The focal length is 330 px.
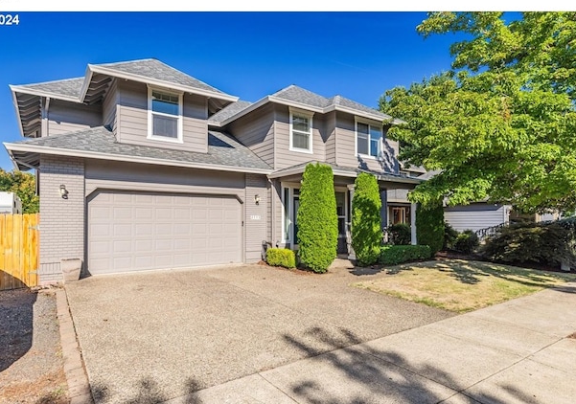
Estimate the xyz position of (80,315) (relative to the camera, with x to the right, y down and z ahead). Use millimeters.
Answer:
(-3403, 1866, 5357)

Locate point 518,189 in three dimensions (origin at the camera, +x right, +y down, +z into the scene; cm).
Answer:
(546, -30, 796)

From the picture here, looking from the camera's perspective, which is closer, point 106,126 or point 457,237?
point 106,126

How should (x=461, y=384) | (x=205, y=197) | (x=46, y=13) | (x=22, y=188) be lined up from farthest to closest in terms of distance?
(x=22, y=188), (x=205, y=197), (x=46, y=13), (x=461, y=384)

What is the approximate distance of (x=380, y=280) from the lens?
8.43 metres

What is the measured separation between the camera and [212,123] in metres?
14.2

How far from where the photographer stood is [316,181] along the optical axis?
957 cm

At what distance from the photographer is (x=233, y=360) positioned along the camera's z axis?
12.3ft

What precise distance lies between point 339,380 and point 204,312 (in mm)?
3024

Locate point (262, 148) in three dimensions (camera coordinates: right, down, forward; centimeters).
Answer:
(-96, -196, 1221)

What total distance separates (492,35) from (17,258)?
12829mm

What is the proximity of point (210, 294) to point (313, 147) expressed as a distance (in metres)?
7.48

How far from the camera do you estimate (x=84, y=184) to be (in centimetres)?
836

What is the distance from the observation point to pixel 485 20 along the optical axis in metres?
8.27

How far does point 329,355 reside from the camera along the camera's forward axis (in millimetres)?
3923

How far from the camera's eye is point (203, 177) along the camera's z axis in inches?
402

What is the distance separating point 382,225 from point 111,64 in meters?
11.5

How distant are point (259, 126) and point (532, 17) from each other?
8.31 m

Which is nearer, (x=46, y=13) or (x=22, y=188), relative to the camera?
(x=46, y=13)

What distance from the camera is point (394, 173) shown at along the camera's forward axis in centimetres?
1433

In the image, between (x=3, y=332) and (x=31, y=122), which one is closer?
(x=3, y=332)

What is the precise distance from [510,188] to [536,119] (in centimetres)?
183

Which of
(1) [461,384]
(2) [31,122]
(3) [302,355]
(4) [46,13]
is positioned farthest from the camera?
(2) [31,122]
